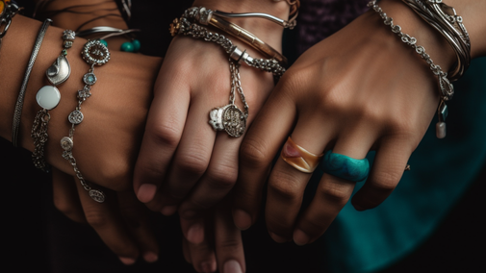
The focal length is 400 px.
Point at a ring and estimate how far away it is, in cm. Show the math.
Pixel: (345, 166)
Edge pixels: (322, 161), (368, 172)
Size in the image = sqrt((368 - 322)**2 + (172 - 161)**2) = 47 px
Real size ~ 2.2 cm
Distance = focal length * real size / size in the image = 400 * 2.2 / 47 = 18.7 cm
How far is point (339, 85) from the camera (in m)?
0.191
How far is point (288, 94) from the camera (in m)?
0.199
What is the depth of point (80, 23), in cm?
27.9
